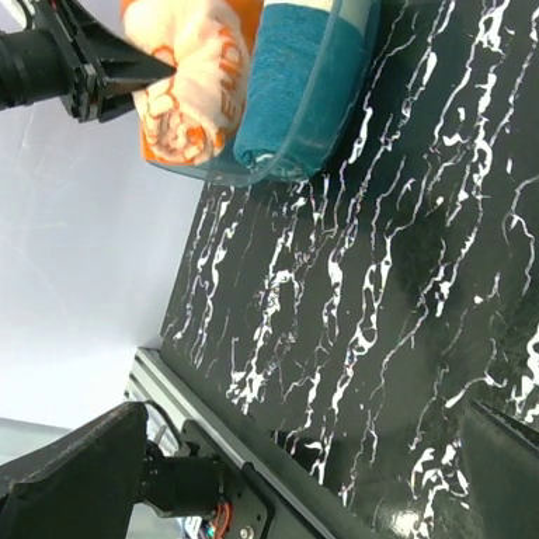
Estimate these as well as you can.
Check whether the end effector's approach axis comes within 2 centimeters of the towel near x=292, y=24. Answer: No.
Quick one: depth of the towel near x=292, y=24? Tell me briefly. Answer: The z-distance from the camera to the towel near x=292, y=24 is 47.3 centimeters.
